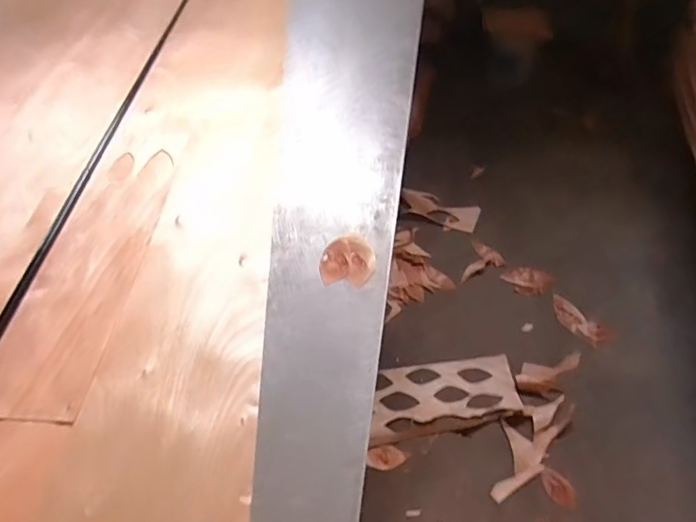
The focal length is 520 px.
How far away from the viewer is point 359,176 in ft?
3.314

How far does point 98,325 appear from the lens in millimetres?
765

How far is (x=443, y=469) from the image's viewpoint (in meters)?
1.358

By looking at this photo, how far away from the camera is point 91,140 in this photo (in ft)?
3.403

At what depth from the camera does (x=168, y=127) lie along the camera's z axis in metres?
1.072

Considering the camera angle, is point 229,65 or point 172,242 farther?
point 229,65

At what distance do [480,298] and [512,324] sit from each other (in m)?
0.132

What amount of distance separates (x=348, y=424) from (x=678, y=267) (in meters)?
1.369

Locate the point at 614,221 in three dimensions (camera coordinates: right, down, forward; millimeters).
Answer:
(932, -137, 1813)

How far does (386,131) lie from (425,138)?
1186 mm

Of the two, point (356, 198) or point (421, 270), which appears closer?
point (356, 198)

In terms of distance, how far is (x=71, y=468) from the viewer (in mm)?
631

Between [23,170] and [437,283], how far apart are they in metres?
1.246

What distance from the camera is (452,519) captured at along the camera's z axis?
4.203 feet

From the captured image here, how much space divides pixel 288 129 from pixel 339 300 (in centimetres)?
42.2

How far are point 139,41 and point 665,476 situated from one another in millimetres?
1745

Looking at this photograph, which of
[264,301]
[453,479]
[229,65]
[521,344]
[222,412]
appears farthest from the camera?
[521,344]

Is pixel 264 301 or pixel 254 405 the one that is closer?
pixel 254 405

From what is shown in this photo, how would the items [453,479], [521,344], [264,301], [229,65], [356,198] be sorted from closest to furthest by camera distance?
[264,301] < [356,198] < [229,65] < [453,479] < [521,344]

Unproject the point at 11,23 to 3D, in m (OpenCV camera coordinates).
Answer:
(-0.895, -0.632, 1.382)

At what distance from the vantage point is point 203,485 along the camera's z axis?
24.97 inches

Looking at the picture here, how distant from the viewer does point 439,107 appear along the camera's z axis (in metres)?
2.384

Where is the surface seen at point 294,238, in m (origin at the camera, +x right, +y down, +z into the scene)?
(-0.091, -0.039, 0.890)
